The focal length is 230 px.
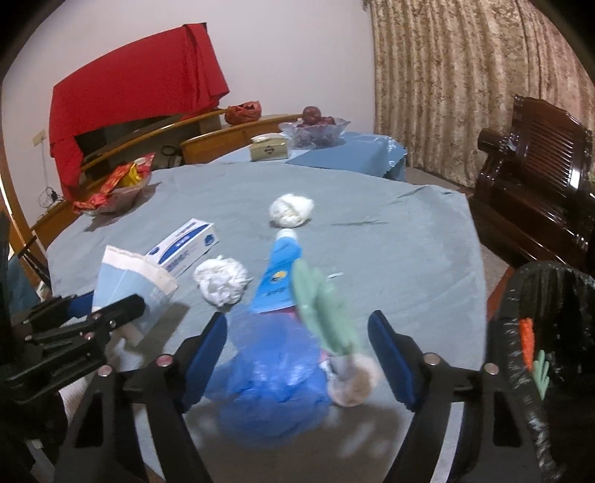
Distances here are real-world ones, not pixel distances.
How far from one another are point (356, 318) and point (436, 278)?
10.6cm

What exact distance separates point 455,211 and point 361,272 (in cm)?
21.7

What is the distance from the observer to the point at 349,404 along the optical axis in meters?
0.131

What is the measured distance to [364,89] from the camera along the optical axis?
1.885 meters

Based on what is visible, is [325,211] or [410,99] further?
[410,99]

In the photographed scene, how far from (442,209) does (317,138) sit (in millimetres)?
538

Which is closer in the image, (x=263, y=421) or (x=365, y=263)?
(x=263, y=421)

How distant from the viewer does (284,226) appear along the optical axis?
12.97 inches

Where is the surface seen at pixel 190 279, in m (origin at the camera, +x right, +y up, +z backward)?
(-0.137, -0.034, -0.268)

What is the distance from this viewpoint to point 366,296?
21.9 cm

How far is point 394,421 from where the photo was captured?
0.388ft

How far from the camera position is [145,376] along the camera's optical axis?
6.0 cm

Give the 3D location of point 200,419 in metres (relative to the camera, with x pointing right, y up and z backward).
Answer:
(-0.076, -0.129, -0.131)

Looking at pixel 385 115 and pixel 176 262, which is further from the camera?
pixel 385 115

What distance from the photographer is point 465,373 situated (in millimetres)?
60

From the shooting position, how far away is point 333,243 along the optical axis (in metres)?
0.293

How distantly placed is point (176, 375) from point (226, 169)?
64.7cm

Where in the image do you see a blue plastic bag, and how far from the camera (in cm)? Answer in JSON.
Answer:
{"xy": [275, 379], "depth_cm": 12.2}
